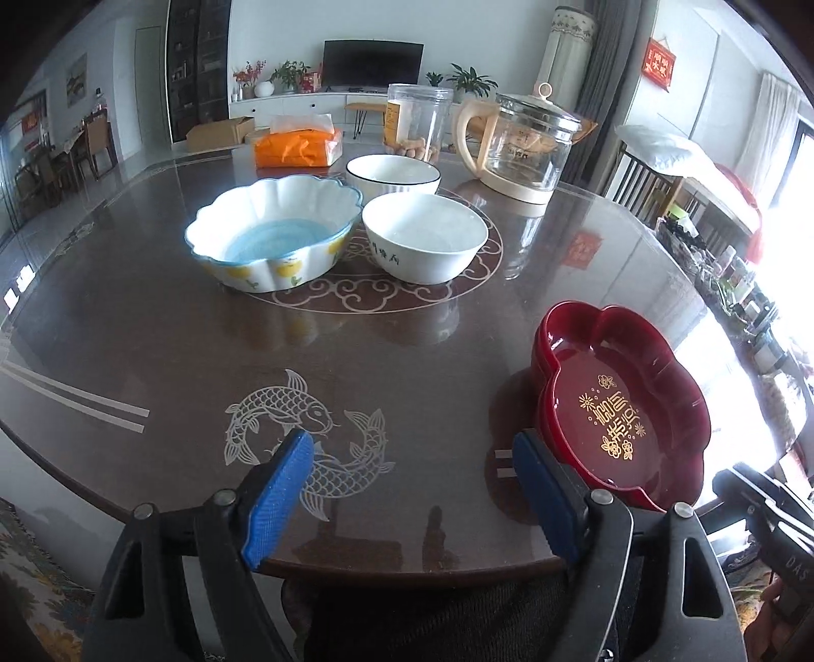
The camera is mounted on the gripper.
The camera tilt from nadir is 42°.
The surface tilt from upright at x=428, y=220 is 41°.
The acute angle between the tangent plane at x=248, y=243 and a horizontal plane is 4°.
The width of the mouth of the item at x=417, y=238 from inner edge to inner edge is 10.4 centimeters.
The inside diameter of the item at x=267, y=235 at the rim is 16.3 centimeters.
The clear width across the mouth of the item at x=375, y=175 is 10.5 centimeters.
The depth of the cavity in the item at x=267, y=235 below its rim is 4.4 centimeters.
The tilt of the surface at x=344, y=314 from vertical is 90°.
